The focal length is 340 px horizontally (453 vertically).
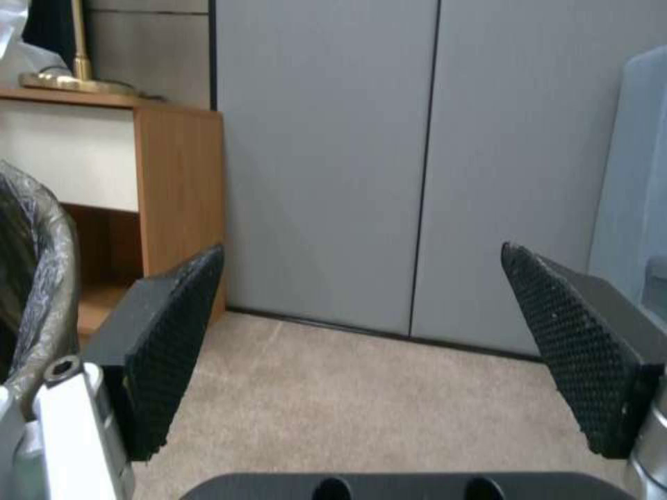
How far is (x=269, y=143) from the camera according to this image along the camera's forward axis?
2.937 feet

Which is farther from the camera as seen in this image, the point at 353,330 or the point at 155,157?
the point at 353,330

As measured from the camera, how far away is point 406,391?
75.6cm

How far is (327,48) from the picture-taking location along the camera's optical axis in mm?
811

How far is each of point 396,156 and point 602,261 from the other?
1.620 feet

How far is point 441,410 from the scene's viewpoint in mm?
707

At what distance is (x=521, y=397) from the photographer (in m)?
0.756

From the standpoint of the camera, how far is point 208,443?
1.928ft

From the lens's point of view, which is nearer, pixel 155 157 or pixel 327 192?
pixel 155 157

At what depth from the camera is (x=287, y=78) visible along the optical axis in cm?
84.6

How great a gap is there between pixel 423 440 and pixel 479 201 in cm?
44.8

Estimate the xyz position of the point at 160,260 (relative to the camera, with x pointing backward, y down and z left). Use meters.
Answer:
(-0.702, 0.017, 0.360)

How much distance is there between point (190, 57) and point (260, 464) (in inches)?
30.07

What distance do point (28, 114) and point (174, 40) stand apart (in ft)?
1.215

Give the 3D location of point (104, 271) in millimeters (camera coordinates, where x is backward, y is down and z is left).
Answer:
(-984, 49, 672)

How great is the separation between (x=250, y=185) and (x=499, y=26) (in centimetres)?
66.8

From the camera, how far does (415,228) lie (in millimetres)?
873

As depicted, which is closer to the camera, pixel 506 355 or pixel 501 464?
pixel 501 464

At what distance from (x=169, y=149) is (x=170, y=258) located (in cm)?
17.5

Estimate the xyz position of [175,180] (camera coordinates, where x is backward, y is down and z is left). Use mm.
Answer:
(-725, -111, 341)

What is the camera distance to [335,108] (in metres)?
0.841
